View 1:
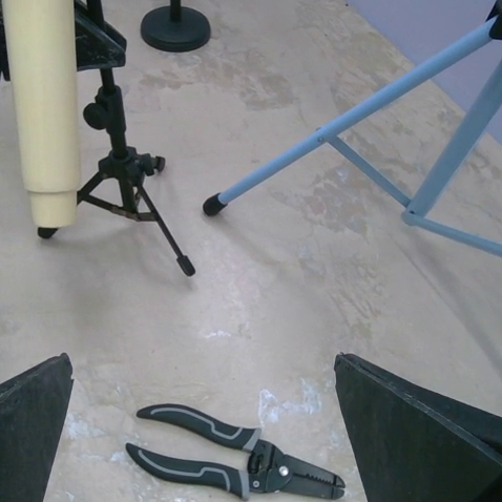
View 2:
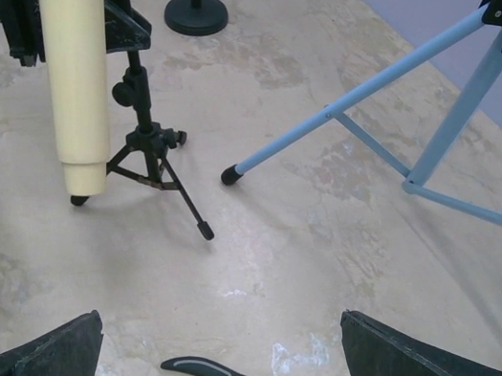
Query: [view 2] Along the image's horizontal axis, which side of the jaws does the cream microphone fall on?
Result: Left.
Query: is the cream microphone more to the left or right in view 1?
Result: Left.
